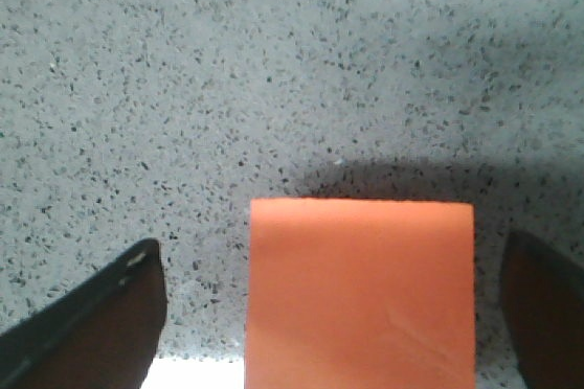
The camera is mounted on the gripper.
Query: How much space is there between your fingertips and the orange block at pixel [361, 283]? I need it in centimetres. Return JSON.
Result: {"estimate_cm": 1.9}
